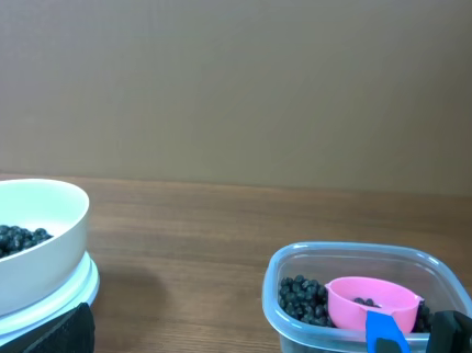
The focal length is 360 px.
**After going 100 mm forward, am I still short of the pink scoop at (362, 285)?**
yes

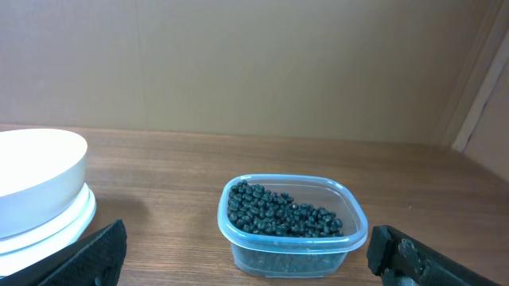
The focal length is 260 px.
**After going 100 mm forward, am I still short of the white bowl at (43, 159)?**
yes

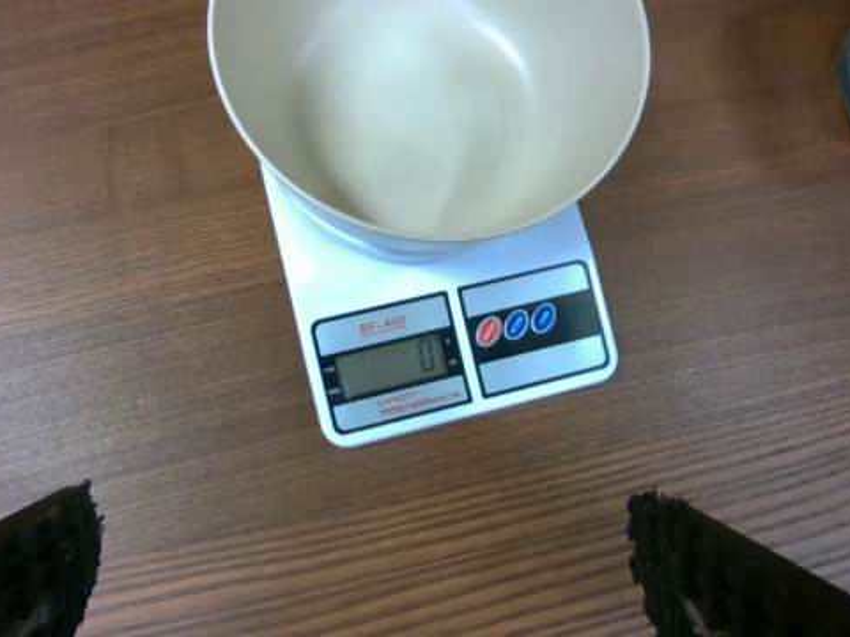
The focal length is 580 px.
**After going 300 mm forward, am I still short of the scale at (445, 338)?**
no

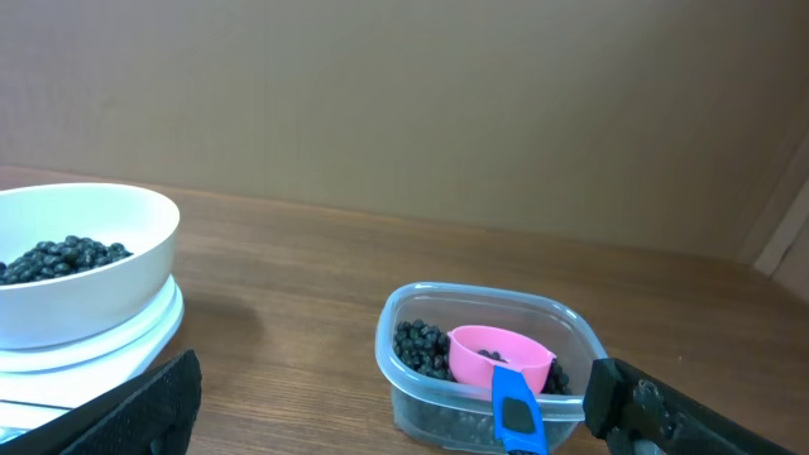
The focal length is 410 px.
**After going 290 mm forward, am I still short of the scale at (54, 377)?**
no

